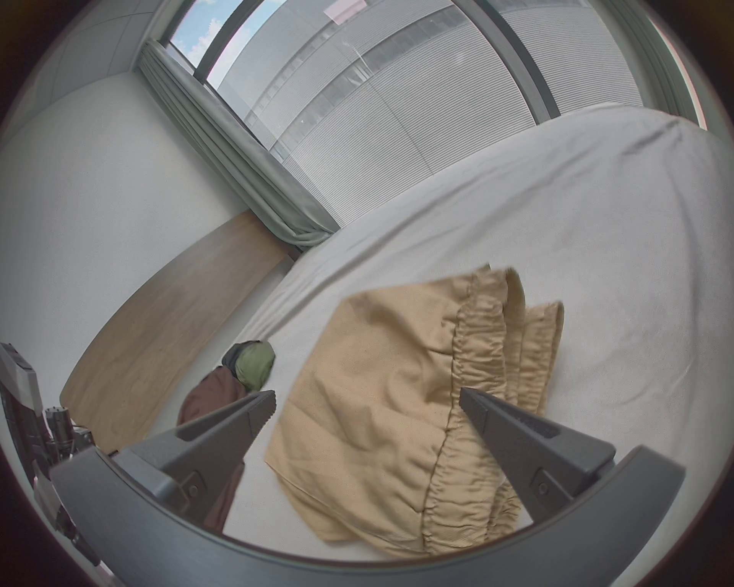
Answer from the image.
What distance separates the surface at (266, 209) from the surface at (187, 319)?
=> around 73.7 centimeters
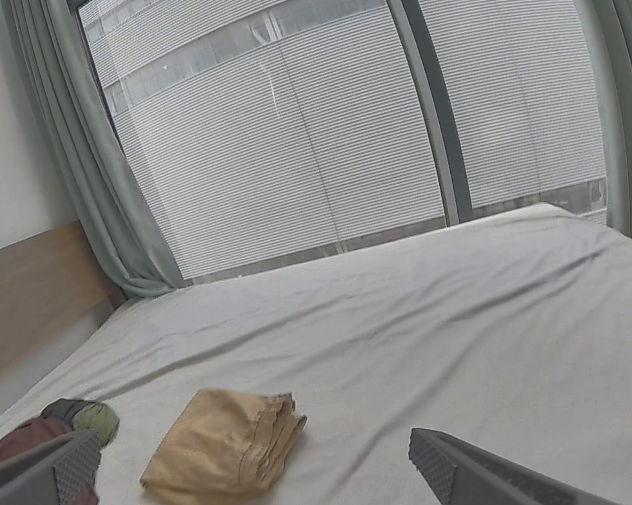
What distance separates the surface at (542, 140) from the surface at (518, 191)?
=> around 23.2 centimeters
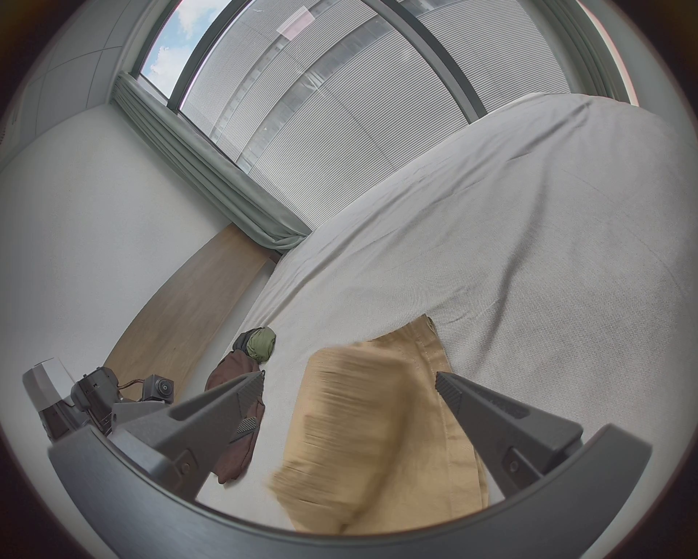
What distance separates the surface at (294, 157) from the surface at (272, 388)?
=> around 126.0 centimeters
